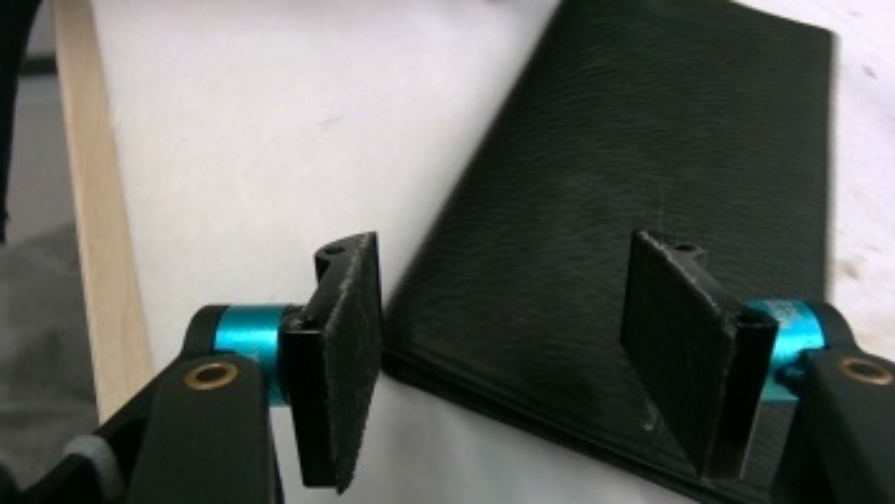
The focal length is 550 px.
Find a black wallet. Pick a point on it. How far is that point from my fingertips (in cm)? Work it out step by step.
Where the fingertips would meet: at (503, 337), depth ≈ 11.2 cm
Black wallet: at (659, 126), depth ≈ 18.1 cm
Forward = object depth - fingertip depth = 18.1 - 11.2 = 6.9 cm
Right of the fingertips ≈ 5.7 cm
Down from the fingertips ≈ -6.5 cm
Distance = √(forward² + right² + down²) = √(6.9² + 5.7² + (-6.5)²) = 11.1 cm
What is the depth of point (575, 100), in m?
0.183
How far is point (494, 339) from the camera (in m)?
0.130
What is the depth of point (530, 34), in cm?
21.4
